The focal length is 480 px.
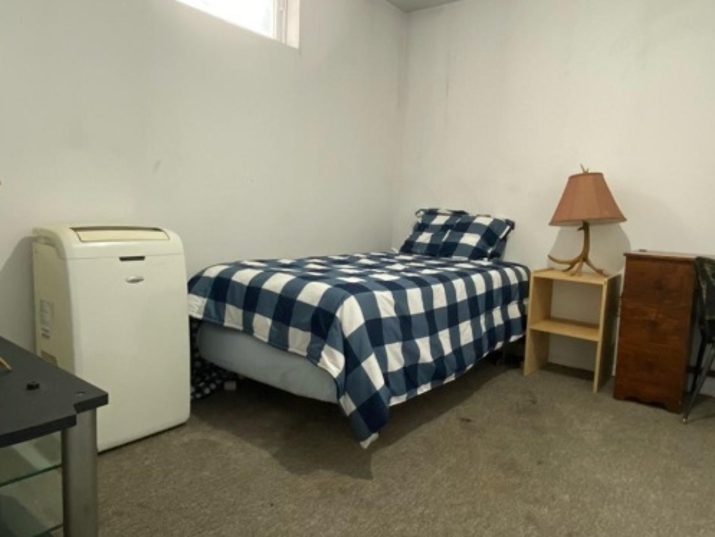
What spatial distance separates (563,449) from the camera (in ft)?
6.53

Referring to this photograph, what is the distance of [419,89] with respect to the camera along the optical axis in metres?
3.66

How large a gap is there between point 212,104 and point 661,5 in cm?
257

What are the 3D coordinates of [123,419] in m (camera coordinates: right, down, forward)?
(-0.91, 0.59, 1.91)

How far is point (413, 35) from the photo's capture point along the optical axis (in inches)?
144

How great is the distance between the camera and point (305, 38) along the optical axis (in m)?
2.95

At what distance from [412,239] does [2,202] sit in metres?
2.32

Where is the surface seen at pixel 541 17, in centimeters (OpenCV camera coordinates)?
(120, -162, 308)

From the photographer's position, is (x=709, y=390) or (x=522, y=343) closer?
(x=709, y=390)

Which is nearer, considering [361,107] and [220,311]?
[220,311]

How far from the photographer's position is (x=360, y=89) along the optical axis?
3387 millimetres

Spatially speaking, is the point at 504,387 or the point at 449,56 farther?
the point at 449,56

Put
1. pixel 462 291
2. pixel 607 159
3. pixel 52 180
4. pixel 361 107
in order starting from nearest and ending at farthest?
pixel 52 180 → pixel 462 291 → pixel 607 159 → pixel 361 107

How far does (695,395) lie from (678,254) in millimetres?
798

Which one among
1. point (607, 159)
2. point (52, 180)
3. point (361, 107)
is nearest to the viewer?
point (52, 180)

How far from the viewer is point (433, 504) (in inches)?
63.2

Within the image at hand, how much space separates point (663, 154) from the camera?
107 inches

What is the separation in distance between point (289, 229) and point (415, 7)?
199cm

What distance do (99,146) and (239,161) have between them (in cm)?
73

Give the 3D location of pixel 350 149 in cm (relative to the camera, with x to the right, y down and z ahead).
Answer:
(-4, -84, 337)

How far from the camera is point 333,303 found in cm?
181

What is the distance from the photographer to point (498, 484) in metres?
1.73

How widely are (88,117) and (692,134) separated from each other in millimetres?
3065
